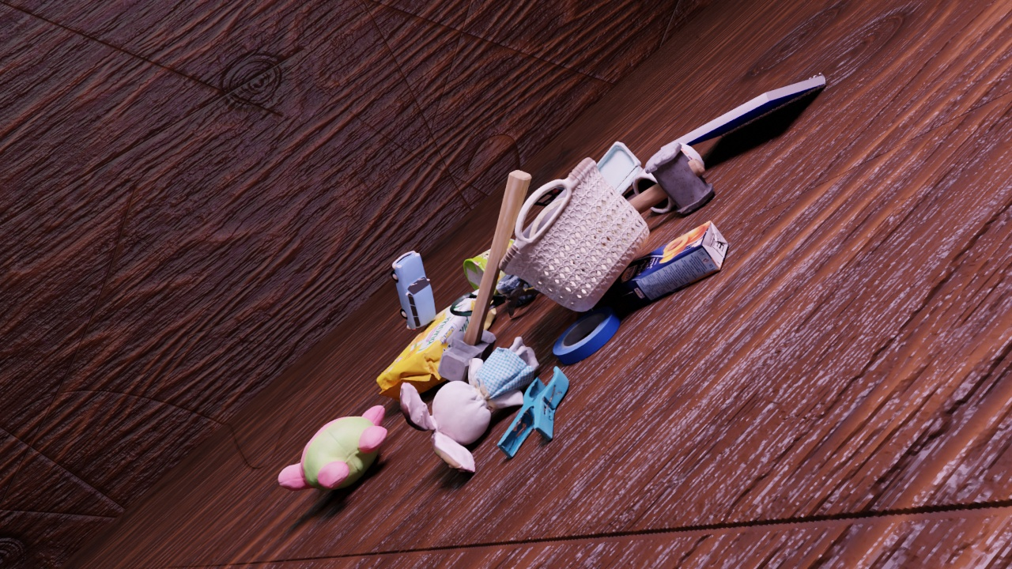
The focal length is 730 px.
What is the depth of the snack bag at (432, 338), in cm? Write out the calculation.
Endpoints: (476, 292), (380, 394)
True size ≈ 25.0 cm
Size in the image = √((476 − 380)² + (394 − 292)²) = 140 px
Depth = focal length × true size ÷ size in the image = 730 × 25.0 ÷ 140 = 130.4 cm
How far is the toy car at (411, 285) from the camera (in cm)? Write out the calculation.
Endpoints: (404, 253), (424, 325)
True size ≈ 13.8 cm
Size in the image = √((424 − 404)² + (325 − 253)²) = 75 px
Depth = focal length × true size ÷ size in the image = 730 × 13.8 ÷ 75 = 134.3 cm
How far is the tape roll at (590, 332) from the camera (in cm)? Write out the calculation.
Endpoints: (558, 360), (614, 313)
True size ≈ 9.3 cm
Size in the image = √((614 − 558)² + (360 − 313)²) = 73 px
Depth = focal length × true size ÷ size in the image = 730 × 9.3 ÷ 73 = 93.0 cm
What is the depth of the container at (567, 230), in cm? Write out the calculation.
Endpoints: (595, 161), (502, 271)
True size ≈ 19.2 cm
Size in the image = √((595 − 502)² + (271 − 161)²) = 144 px
Depth = focal length × true size ÷ size in the image = 730 × 19.2 ÷ 144 = 97.3 cm
